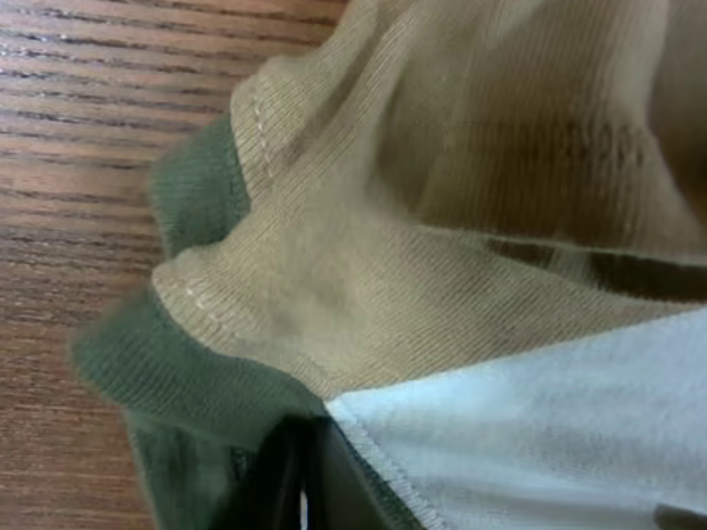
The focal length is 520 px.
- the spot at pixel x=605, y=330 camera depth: 3.8 in
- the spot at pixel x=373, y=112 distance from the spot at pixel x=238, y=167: 0.9 in
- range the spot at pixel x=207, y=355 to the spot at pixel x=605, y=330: 2.8 in
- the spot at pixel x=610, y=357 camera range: 3.9 in
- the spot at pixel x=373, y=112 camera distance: 3.1 in
